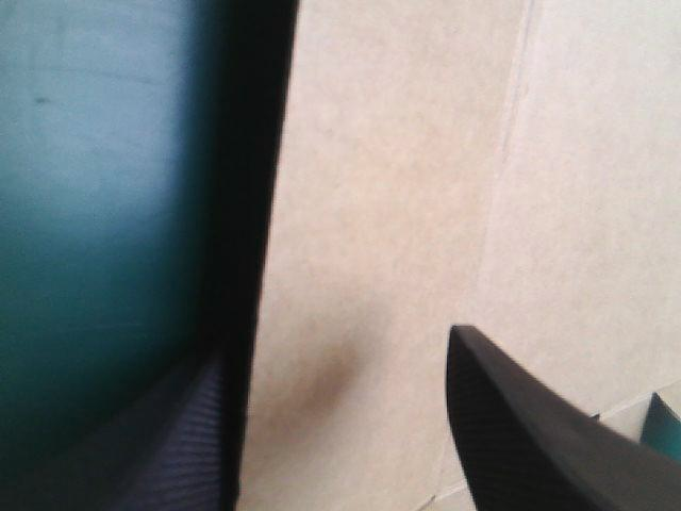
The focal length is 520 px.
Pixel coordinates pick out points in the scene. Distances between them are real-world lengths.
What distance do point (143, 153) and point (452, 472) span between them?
15.4 cm

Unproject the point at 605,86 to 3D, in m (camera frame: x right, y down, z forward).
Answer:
(0.100, -0.053, 0.196)

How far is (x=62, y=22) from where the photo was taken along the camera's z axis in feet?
0.305

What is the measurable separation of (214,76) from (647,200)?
0.207 meters

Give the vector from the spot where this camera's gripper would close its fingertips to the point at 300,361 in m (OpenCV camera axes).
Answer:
(-0.010, -0.001, 0.000)

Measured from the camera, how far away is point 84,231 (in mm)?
102

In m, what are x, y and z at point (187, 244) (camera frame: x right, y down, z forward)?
(-0.032, 0.003, 0.114)

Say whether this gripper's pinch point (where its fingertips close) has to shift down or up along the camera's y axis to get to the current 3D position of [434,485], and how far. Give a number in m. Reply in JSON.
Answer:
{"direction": "down", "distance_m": 0.057}

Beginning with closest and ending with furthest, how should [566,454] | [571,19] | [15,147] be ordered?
[566,454] → [15,147] → [571,19]

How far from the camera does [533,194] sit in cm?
18.4

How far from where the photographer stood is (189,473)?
0.087 m

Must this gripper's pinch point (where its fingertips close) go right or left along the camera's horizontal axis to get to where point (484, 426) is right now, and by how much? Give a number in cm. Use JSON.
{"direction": "right", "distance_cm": 2.4}

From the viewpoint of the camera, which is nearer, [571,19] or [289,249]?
[289,249]

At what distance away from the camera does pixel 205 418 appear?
3.75 inches

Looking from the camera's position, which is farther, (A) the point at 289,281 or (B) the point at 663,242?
(B) the point at 663,242

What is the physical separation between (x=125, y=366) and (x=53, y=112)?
0.053m

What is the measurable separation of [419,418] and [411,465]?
1.6 cm

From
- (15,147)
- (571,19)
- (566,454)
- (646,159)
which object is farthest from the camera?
(646,159)

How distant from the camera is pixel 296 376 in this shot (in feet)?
0.395

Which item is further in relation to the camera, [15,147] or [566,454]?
[15,147]

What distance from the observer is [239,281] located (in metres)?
0.122

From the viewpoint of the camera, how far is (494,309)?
0.184 m

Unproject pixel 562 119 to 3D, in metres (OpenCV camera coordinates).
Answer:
(0.079, -0.038, 0.184)

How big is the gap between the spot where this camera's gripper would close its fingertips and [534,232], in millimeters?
103

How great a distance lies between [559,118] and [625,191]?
0.206 feet

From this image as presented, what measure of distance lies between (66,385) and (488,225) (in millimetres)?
127

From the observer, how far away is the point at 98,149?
10.0 centimetres
